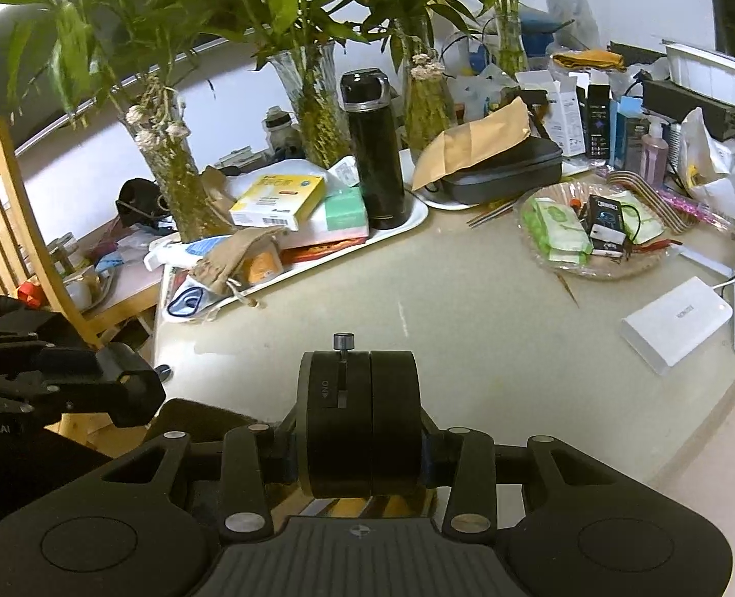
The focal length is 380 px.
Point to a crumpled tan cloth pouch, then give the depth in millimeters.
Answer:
(231,262), 472 millimeters

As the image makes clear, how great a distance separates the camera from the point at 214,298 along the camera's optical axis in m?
0.487

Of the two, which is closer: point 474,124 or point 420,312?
point 420,312

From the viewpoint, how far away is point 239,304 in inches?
20.47

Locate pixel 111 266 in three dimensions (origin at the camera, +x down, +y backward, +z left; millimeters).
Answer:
(-99, -889, 704)

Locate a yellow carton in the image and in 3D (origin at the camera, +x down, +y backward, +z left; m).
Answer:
(279,201), at (-0.137, -0.520, 0.122)

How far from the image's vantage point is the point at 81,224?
0.966 m

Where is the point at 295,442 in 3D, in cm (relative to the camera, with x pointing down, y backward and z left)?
(4.0, -10.1, 2.0)

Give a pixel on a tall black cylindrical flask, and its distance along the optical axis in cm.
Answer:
[374,150], 51.1 cm

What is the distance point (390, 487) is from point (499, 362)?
11.39 inches

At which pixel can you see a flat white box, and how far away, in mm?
(676, 324), 313 mm

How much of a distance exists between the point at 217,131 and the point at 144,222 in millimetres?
391

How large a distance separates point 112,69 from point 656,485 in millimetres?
810

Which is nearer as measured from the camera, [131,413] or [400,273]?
[131,413]

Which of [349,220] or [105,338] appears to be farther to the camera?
[105,338]

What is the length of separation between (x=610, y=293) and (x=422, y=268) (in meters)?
0.246

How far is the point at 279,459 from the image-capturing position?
0.299ft

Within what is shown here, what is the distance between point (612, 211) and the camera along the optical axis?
17.21 inches

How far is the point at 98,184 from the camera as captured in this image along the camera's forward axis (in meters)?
0.931

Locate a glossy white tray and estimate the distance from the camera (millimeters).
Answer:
(415, 216), 590 millimeters

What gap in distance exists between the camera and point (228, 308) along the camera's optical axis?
1.701 ft

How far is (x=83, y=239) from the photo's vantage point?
950 mm
